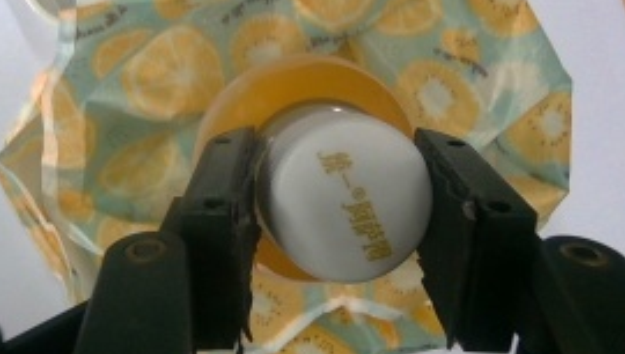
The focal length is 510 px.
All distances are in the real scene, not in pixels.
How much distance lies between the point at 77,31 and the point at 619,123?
14.13 inches

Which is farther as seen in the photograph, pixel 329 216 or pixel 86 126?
pixel 86 126

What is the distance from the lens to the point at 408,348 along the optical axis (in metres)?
0.28

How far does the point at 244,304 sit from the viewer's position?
8.2cm

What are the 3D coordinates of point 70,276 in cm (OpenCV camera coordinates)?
(-13.0, 5.3, 26.6)

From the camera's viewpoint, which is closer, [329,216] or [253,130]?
[329,216]

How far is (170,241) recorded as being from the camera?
0.237 feet

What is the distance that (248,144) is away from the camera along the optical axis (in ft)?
0.34

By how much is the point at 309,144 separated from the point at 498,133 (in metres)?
0.19

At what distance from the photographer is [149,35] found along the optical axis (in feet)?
0.73

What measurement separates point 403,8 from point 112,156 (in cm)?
17.7

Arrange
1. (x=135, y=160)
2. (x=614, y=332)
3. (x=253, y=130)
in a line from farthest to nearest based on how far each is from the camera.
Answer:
1. (x=135, y=160)
2. (x=253, y=130)
3. (x=614, y=332)

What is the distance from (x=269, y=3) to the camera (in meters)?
0.24

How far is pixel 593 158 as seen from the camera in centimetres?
36.7

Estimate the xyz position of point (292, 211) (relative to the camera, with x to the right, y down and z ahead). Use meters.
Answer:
(-0.004, 0.006, 0.090)

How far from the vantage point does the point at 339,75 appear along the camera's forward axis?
0.13 metres

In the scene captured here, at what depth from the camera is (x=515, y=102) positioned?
25.6 cm

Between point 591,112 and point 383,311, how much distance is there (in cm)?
22.4

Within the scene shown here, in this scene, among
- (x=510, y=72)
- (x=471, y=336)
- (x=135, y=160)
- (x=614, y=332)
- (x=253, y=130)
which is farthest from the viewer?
(x=135, y=160)

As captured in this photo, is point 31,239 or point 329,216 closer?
point 329,216

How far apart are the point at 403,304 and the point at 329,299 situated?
0.04 meters

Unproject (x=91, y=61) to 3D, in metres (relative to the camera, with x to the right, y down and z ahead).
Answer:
(-0.101, -0.053, 0.221)

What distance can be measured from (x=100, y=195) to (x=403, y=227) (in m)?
0.23
